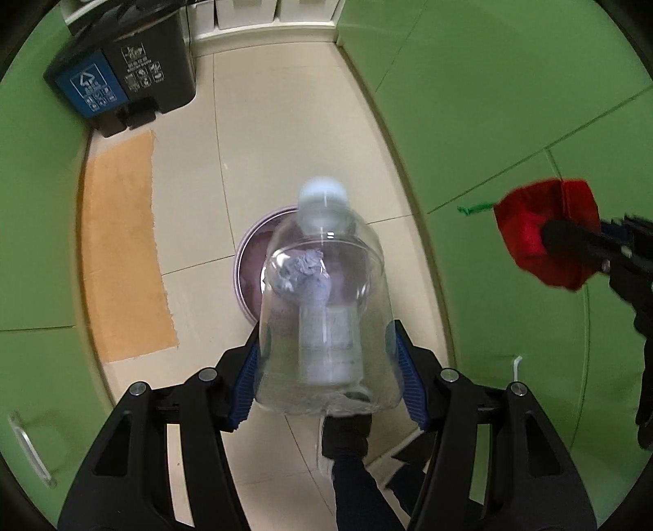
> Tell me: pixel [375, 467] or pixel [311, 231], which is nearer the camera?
pixel [311, 231]
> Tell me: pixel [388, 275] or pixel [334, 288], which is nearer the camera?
pixel [334, 288]
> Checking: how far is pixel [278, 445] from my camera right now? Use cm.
around 49.5 cm
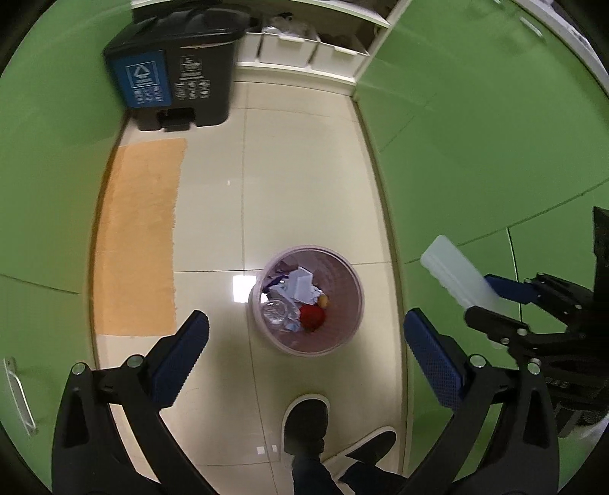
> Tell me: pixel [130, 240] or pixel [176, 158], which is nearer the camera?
pixel [130, 240]
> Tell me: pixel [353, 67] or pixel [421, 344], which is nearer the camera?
pixel [421, 344]
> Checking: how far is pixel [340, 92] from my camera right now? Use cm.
around 88.6 cm
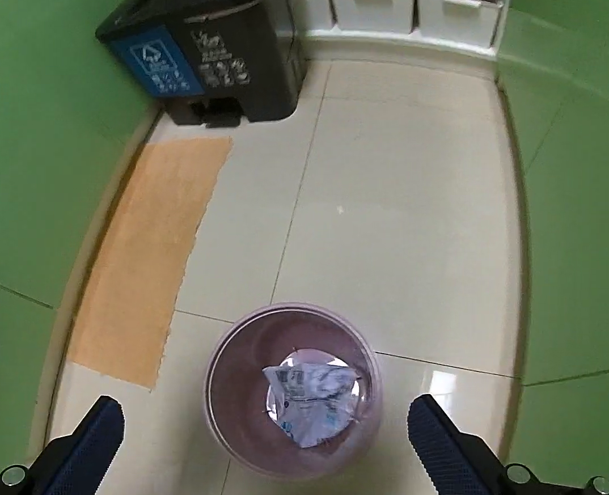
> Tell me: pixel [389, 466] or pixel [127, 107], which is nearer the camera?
pixel [389, 466]
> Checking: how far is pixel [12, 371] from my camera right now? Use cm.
around 49.1 cm
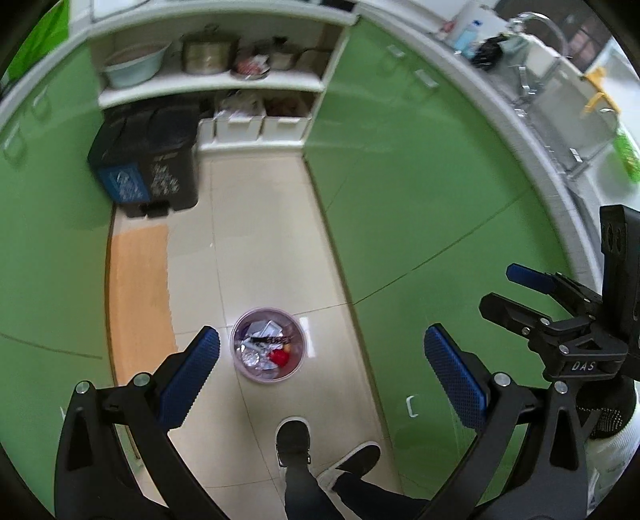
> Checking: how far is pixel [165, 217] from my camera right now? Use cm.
around 86.5 cm
